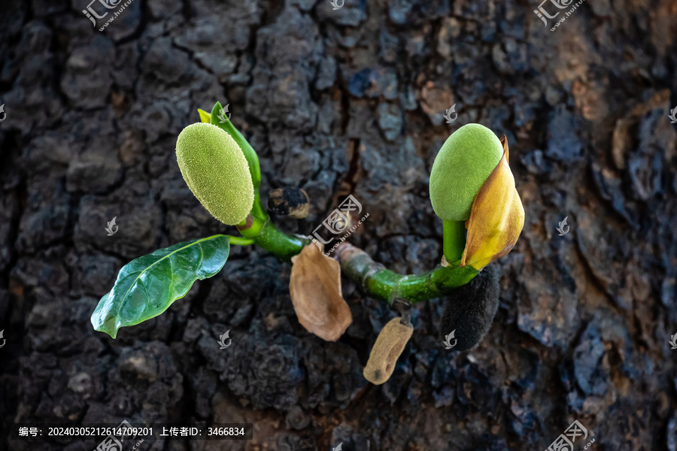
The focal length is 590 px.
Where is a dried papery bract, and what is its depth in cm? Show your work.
Location: (493, 217)
Edges: (480, 270), (504, 136)
Span in pixels = sqrt((504 - 480)^2 + (270 - 136)^2) = 136 px
Physical span ≈ 4.6 cm
Distance from the camera = focal length * physical span / span in pixels = 590 * 4.6 / 136 = 20.0 cm
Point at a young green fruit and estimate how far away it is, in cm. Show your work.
Location: (216, 171)
Edges: (190, 125), (242, 220)
Span in pixels = sqrt((242 - 190)^2 + (220 - 125)^2) = 108 px
Physical span ≈ 3.9 cm
Distance from the camera = focal length * physical span / span in pixels = 590 * 3.9 / 108 = 21.3 cm
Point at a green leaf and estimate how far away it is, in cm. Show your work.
Location: (159, 281)
Edges: (92, 323), (228, 237)
Span in pixels = sqrt((228 - 92)^2 + (323 - 237)^2) = 161 px
Physical span ≈ 6.0 cm
Distance from the camera = focal length * physical span / span in pixels = 590 * 6.0 / 161 = 22.0 cm
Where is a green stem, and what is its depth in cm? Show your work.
Location: (364, 264)
Edges: (240, 232), (470, 279)
Span in pixels = sqrt((470 - 240)^2 + (279 - 232)^2) = 235 px
Physical span ≈ 9.7 cm
Distance from the camera = focal length * physical span / span in pixels = 590 * 9.7 / 235 = 24.4 cm
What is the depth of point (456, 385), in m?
0.268
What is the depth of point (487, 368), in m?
0.272
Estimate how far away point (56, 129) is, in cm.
30.9
